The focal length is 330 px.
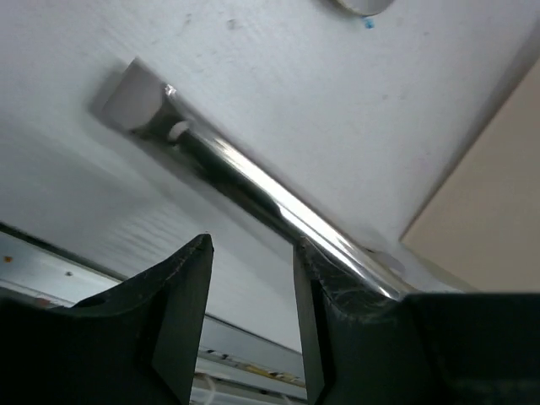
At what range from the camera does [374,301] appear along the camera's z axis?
0.075 meters

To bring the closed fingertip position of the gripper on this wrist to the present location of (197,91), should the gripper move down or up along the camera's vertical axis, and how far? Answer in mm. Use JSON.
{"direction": "up", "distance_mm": 73}

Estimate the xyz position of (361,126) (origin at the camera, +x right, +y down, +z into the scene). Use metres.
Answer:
(0.068, -0.054, 0.228)

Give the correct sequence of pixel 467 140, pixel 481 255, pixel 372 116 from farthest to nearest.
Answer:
pixel 467 140 > pixel 481 255 > pixel 372 116

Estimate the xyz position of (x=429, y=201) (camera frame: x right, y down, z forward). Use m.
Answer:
(0.153, -0.004, 0.304)

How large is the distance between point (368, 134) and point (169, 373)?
20.0 centimetres

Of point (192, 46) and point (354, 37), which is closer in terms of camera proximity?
point (192, 46)

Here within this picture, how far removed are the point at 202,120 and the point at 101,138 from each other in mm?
49

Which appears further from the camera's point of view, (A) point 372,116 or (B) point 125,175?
(A) point 372,116

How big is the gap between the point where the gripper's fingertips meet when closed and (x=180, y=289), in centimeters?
5.1

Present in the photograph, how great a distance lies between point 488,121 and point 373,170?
16.3cm

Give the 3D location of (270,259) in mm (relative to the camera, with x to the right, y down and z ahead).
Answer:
(5, 36, 222)

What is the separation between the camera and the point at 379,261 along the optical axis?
0.952ft

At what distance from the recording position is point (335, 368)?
0.070 metres

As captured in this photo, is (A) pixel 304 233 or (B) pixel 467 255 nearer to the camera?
(A) pixel 304 233

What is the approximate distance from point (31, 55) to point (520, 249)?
31.6cm

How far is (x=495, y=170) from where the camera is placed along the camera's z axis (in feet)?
0.906

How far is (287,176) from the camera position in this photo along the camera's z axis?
0.208 meters

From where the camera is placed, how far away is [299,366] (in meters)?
0.286

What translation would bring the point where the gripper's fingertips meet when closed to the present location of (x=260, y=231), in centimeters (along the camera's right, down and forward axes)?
(0.3, 0.0, 6.1)

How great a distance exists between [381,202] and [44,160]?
0.228 metres

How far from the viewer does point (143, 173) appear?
16.0 centimetres

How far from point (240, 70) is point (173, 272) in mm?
115

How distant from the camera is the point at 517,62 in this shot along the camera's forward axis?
1.021 ft

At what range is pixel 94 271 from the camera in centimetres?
17.5

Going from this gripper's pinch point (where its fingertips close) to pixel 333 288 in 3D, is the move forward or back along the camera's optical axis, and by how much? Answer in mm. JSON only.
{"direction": "back", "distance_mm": 64}

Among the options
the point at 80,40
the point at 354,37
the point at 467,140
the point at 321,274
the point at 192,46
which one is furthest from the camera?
the point at 467,140
